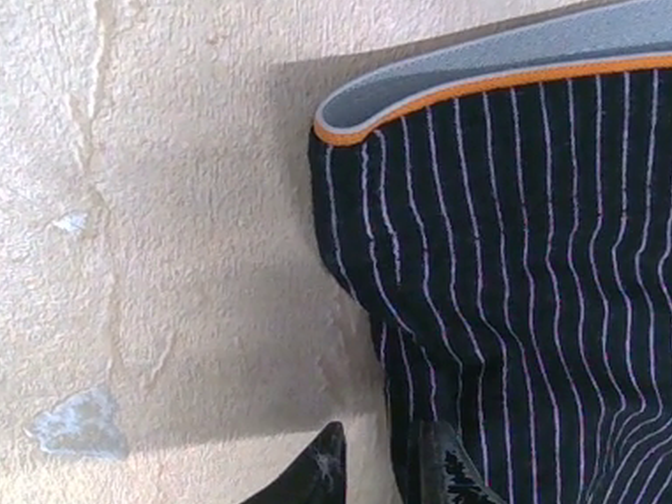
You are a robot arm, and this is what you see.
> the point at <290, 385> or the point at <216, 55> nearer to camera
The point at <216, 55>
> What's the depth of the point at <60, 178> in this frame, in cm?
~12.3 centimeters
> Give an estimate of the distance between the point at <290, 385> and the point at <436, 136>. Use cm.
~5.7 centimeters
